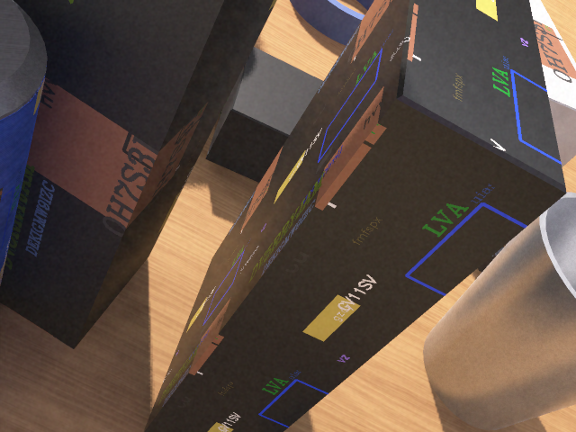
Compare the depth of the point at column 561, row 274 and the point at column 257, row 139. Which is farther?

the point at column 257, row 139

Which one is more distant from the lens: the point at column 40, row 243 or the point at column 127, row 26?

the point at column 40, row 243

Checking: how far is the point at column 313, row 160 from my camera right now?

~6.2 inches

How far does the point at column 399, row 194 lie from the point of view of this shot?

~4.9 inches

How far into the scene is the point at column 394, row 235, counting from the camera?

~5.2 inches

